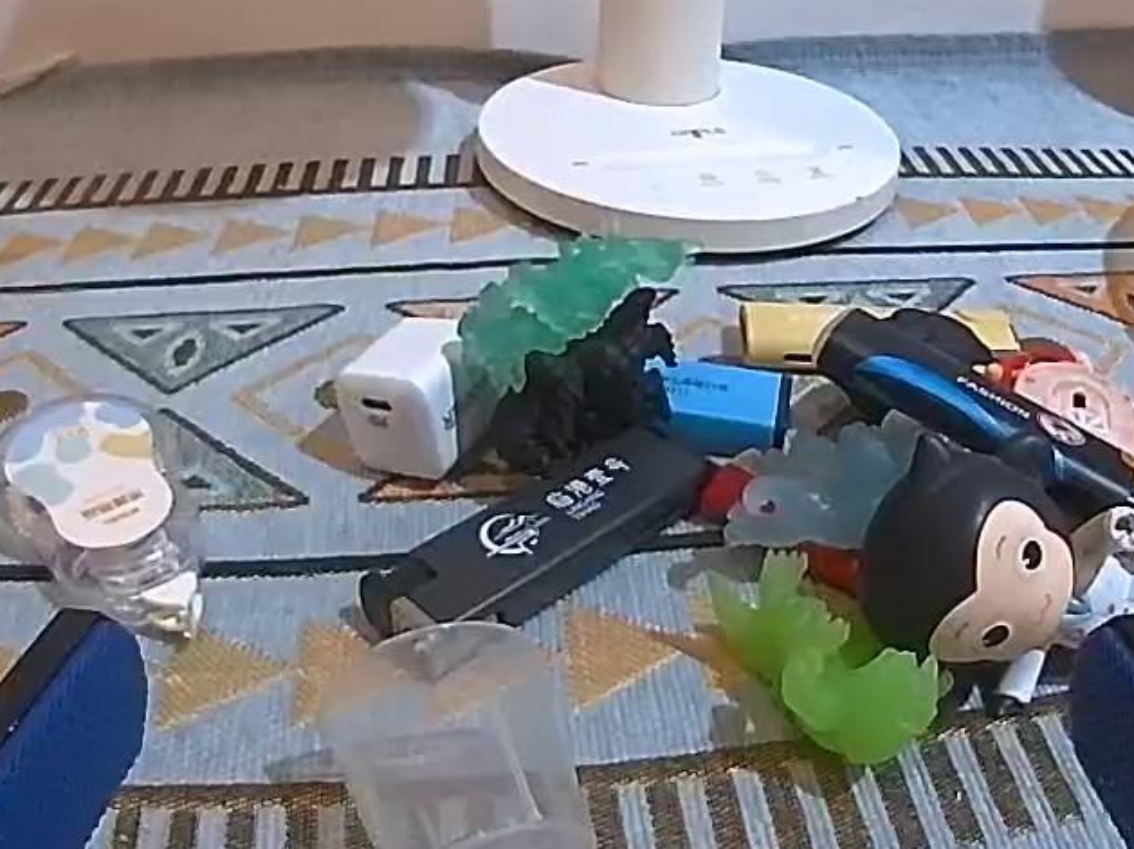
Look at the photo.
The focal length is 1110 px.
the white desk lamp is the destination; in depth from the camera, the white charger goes farther
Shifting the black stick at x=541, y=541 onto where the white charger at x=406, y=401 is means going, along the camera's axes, 1.2 inches left, 1.1 inches up and 0.8 inches forward.
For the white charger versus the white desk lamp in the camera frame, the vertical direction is down.
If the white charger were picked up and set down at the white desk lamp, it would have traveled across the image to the right.
